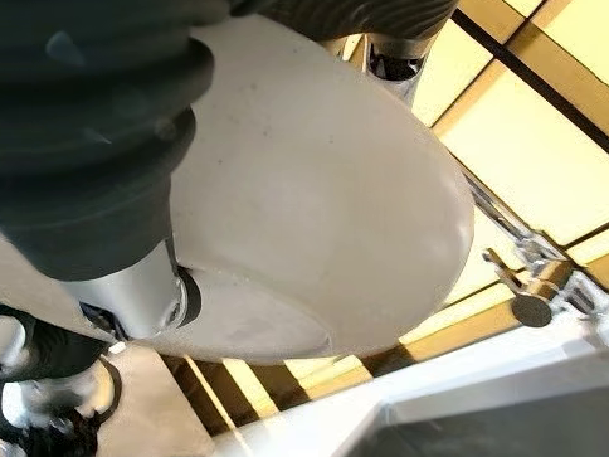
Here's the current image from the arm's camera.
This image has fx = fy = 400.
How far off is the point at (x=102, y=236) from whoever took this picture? 7.0 cm
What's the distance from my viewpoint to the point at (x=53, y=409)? 32.1 cm
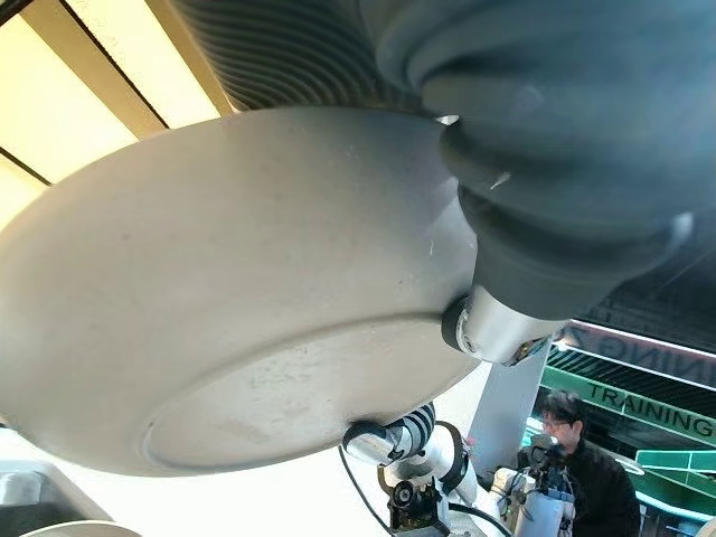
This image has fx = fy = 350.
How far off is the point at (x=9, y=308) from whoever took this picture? 8.4 cm
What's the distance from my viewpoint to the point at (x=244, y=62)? 7.2 cm
